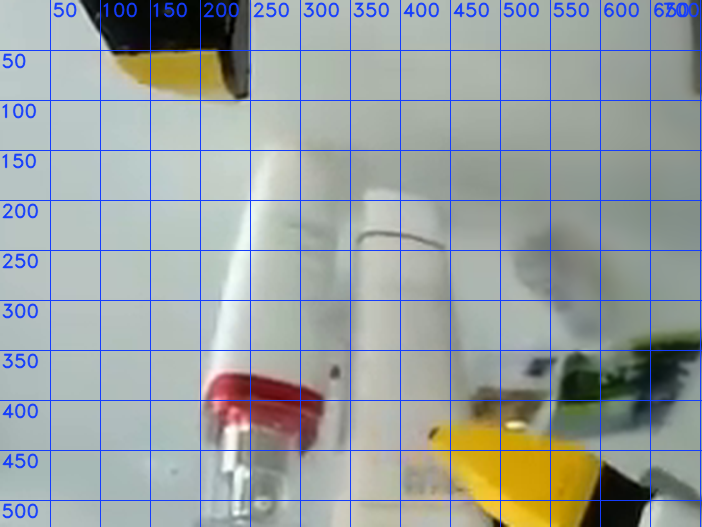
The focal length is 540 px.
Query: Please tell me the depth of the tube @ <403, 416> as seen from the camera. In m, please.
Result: 0.177 m, roughly.
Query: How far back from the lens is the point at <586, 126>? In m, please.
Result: Depth: 0.223 m.
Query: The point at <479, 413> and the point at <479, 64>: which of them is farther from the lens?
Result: the point at <479, 413>
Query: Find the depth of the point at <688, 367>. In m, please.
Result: Around 0.363 m.
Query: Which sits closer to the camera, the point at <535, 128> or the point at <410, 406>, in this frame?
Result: The nearer one is the point at <410, 406>.
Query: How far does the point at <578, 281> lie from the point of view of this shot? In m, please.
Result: Roughly 0.269 m from the viewpoint.
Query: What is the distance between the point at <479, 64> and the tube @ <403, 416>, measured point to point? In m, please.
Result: Around 0.141 m.
